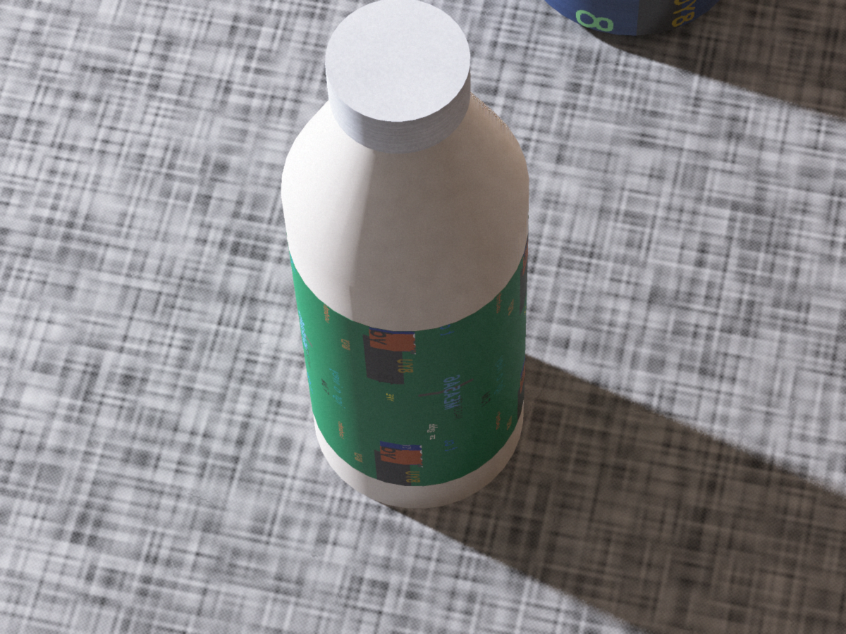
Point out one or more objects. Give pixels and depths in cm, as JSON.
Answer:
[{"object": "bottle", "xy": [409, 262], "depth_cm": 56.9}]

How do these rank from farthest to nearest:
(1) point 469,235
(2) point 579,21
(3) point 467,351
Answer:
(2) point 579,21 > (3) point 467,351 > (1) point 469,235

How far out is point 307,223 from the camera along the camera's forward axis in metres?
0.576

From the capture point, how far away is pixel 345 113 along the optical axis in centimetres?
53.9

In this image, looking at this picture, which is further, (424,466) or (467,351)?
(424,466)

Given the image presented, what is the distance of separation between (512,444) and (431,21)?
0.558ft

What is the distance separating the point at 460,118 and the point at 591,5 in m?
0.194

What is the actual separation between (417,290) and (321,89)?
180 mm

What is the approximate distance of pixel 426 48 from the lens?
1.776 ft

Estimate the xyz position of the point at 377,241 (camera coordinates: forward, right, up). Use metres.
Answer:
(0.566, -0.010, 0.016)

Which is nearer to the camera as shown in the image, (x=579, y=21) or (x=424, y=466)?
(x=424, y=466)

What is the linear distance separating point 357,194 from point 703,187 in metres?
0.188

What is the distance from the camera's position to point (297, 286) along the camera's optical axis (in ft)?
1.997

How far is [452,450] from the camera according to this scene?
654mm

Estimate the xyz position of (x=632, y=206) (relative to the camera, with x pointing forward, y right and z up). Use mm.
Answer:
(722, 58, 30)

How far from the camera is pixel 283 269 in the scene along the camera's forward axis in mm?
716

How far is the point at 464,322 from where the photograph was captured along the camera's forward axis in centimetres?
59.4

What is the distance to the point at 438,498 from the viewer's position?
2.226ft
